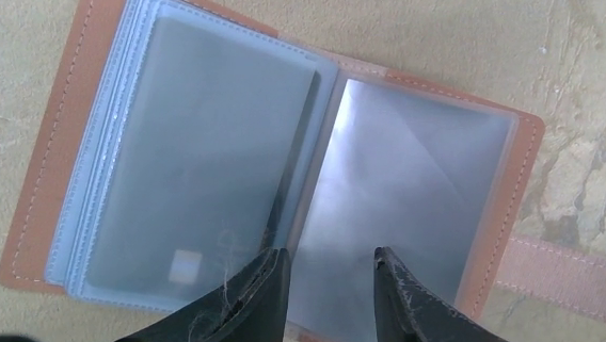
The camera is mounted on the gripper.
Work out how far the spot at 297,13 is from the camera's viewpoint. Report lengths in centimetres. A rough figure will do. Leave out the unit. 17
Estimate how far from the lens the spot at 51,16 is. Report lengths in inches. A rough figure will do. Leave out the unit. 6
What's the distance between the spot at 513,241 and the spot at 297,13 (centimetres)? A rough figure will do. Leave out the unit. 14
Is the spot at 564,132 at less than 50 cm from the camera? Yes.
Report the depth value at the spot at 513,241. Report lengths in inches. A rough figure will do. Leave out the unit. 8
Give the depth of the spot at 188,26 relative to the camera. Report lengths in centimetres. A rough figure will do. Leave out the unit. 15
